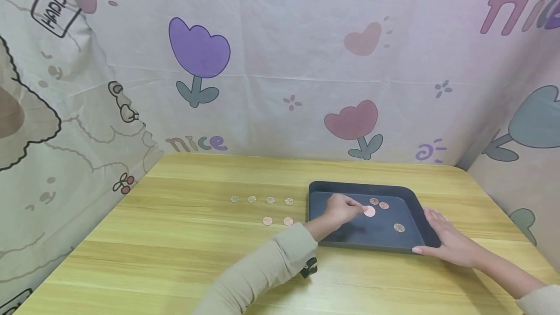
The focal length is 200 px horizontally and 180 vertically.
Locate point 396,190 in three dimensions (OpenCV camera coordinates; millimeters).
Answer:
(303, 103, 555)

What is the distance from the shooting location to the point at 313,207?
527 mm

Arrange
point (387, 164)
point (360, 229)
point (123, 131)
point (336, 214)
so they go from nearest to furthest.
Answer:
point (336, 214) < point (360, 229) < point (123, 131) < point (387, 164)

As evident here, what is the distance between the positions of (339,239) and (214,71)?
535 millimetres

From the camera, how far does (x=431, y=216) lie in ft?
1.492

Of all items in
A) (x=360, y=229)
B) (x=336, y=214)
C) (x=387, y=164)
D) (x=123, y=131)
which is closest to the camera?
(x=336, y=214)

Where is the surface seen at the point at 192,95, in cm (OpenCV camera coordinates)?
(-25.7, -18.7, 55.9)

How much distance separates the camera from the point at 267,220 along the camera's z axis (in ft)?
1.613

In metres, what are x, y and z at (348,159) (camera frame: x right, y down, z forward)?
(0.214, 0.010, 0.684)

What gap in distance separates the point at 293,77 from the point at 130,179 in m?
0.545

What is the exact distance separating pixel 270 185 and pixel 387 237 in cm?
32.0

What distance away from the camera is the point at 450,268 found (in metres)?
0.405

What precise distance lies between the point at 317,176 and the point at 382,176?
18.9cm

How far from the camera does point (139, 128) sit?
596 millimetres

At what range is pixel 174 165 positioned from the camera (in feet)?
2.148

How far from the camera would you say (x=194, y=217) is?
0.494 metres

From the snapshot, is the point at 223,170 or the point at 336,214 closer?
the point at 336,214

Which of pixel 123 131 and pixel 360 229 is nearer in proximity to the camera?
pixel 360 229

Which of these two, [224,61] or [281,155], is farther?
[281,155]

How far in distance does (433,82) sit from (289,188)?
0.476 meters

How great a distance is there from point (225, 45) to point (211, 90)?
0.132 meters

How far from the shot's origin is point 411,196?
553mm

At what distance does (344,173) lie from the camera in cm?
60.7
